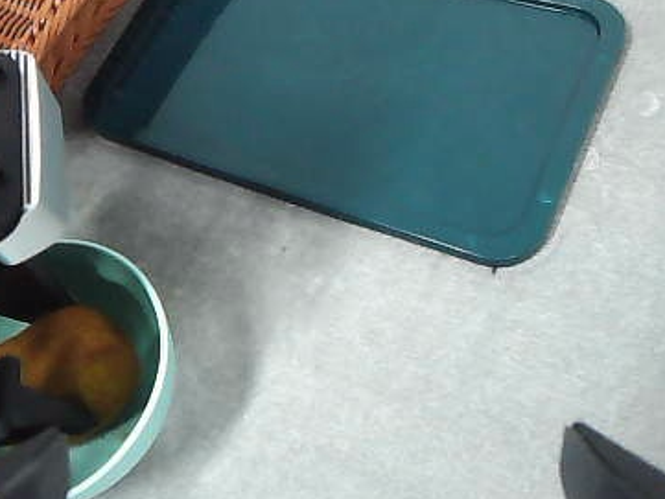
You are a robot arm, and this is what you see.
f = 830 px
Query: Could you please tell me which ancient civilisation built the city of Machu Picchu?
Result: Machu Picchu was built by the Inca civilisation.
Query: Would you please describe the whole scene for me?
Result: The photo looks down at a pale grey surface with a large flat teal item with rounded corners at the top and part of a woven brown item in the upper left corner. On the left, a white and black object sits near a rounded green container with something orange-brown and dark shapes in it. Dark gripper tips show at the bottom edges.
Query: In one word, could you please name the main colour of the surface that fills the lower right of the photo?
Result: Grey
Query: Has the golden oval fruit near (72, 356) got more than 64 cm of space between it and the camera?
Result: No
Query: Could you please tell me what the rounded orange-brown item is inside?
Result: The rounded orange-brown item is inside a green bowl-like container.
